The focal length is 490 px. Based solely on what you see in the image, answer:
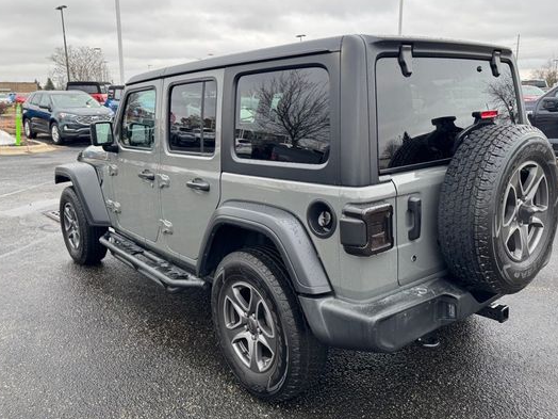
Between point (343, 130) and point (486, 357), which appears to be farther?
point (486, 357)

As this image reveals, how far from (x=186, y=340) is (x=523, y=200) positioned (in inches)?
92.5

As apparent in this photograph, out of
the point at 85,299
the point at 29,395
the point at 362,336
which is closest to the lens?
the point at 362,336

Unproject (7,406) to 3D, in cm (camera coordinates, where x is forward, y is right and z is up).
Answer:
(280, -150, -109)

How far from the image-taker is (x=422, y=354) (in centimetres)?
323

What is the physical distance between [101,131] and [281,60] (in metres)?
2.21

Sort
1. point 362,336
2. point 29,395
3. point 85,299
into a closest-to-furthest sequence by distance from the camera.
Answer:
1. point 362,336
2. point 29,395
3. point 85,299

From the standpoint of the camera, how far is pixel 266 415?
8.73 feet

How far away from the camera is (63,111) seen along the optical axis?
50.7ft

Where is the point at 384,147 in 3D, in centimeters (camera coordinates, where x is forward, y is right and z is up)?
(235, 51, 30)

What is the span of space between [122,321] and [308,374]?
6.05 feet

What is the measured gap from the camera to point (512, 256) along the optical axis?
2512 millimetres

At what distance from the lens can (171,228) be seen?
3.56 meters

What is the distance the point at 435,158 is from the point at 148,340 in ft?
7.57

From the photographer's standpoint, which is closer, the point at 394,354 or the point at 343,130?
the point at 343,130

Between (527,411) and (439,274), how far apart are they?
0.86m

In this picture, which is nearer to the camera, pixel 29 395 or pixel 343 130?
pixel 343 130

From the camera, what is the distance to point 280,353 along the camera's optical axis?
2.61 meters

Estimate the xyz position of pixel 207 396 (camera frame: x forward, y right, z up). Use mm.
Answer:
(2846, -408, -1060)

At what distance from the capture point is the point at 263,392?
8.89 feet

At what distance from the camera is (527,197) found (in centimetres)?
260

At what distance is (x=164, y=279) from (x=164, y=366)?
58 centimetres

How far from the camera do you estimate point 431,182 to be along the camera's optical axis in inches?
98.3
